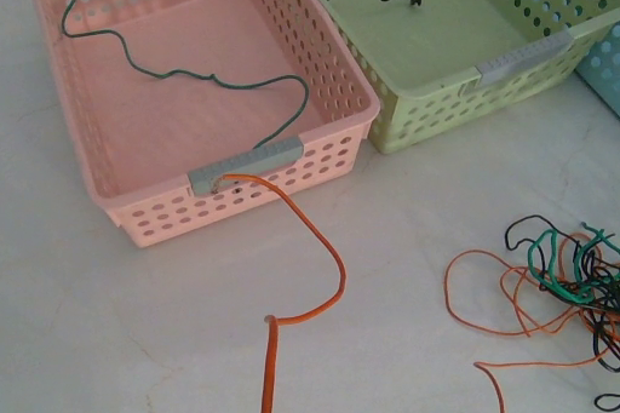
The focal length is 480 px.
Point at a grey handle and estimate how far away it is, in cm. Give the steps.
Location: (246, 167)
Edge pixels: (191, 185), (303, 146)
Span in pixels = sqrt((303 - 191)^2 + (185 - 146)^2) = 119 px
Physical span ≈ 7.9 cm
Distance from the camera = focal length * physical span / span in pixels = 480 * 7.9 / 119 = 31.9 cm
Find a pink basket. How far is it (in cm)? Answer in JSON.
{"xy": [172, 213], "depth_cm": 35.2}
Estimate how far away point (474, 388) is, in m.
0.328
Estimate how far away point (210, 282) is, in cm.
37.2
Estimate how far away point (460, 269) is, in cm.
36.5
